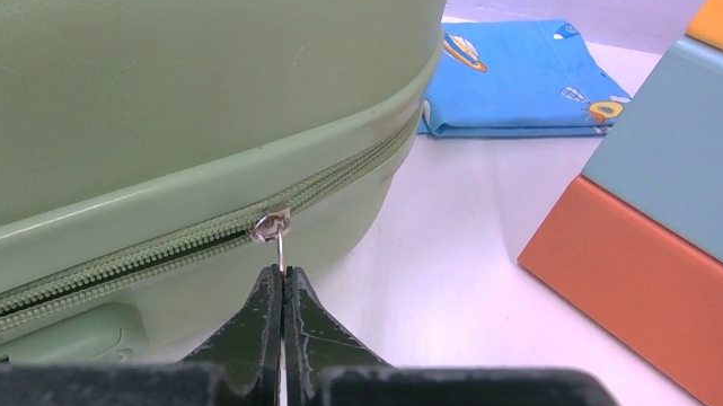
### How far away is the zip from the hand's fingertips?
24 mm

